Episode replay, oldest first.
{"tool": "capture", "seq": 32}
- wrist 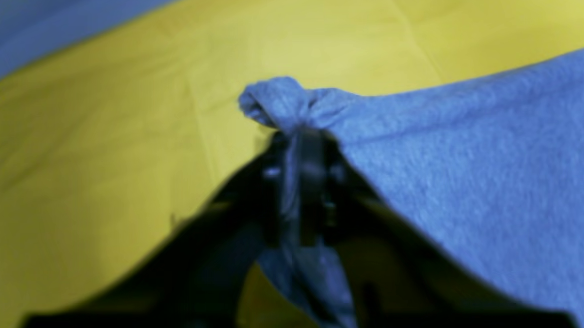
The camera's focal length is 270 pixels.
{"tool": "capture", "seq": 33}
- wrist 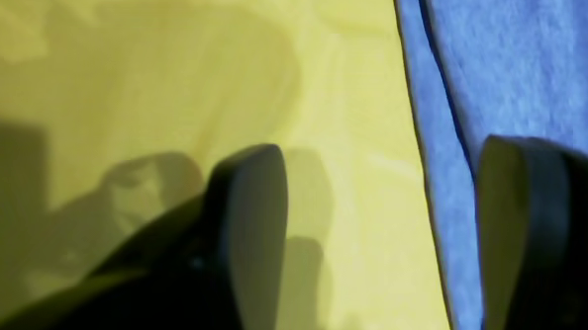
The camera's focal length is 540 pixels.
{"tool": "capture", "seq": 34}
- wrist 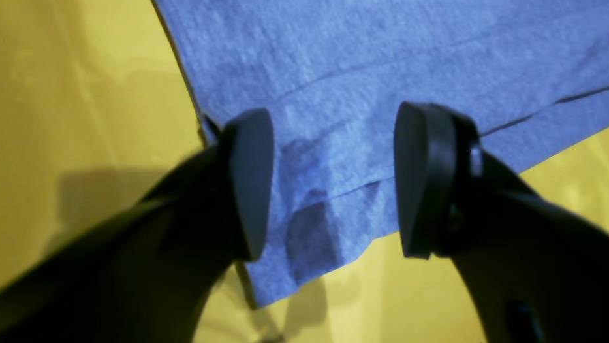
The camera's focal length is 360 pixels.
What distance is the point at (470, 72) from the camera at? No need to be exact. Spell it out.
Twenty-five centimetres.
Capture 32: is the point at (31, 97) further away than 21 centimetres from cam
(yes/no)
Yes.
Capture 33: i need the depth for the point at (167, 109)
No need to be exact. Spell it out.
Twenty centimetres.
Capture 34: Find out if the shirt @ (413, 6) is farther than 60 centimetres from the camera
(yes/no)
No.
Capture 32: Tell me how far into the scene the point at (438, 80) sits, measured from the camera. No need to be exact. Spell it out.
Twenty-five centimetres.
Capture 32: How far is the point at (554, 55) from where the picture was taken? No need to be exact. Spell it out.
Twenty-three centimetres.
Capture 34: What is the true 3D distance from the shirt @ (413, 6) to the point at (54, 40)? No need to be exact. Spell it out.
Twenty-two centimetres.
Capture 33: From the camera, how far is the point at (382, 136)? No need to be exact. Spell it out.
Twenty-one centimetres.
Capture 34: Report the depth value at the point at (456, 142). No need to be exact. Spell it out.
Eight centimetres.
